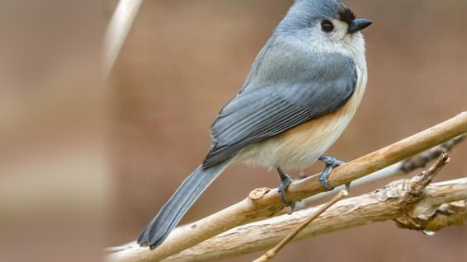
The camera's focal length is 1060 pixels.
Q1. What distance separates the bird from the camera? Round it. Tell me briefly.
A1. 48 centimetres from the camera.

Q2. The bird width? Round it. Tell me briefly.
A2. About 6 centimetres.

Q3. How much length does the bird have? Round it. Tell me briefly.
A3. Around 14 centimetres long.

